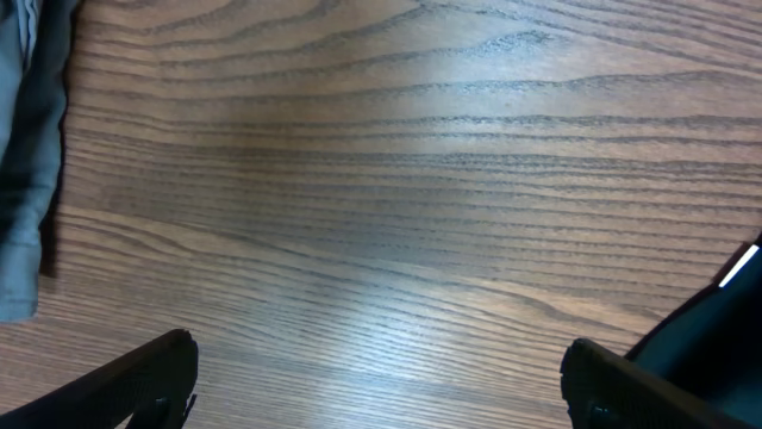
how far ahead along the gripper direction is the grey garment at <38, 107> 100 mm
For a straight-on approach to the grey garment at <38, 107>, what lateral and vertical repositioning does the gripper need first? 150 mm to the left and 41 mm up
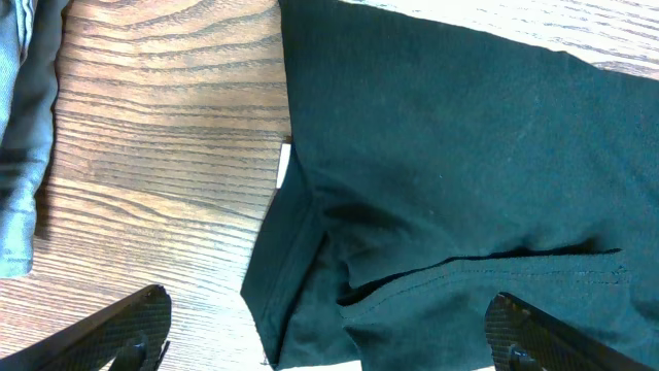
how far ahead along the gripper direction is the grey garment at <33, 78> 100 mm
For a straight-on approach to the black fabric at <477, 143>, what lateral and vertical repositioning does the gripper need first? 75 mm to the right and 17 mm up
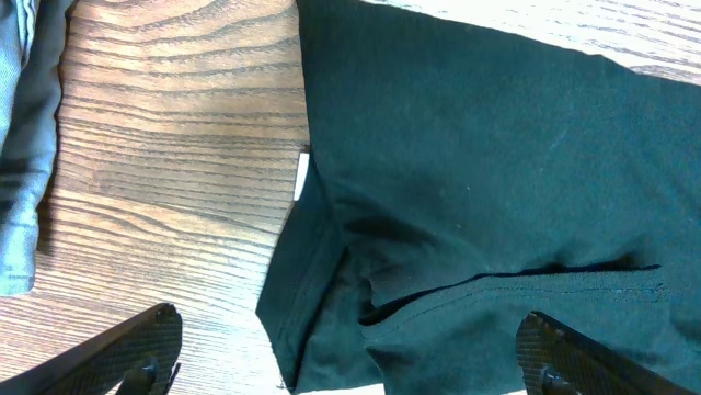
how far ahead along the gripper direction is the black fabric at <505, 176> 89 mm
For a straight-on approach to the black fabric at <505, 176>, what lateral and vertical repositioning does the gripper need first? 75 mm to the right and 6 mm up
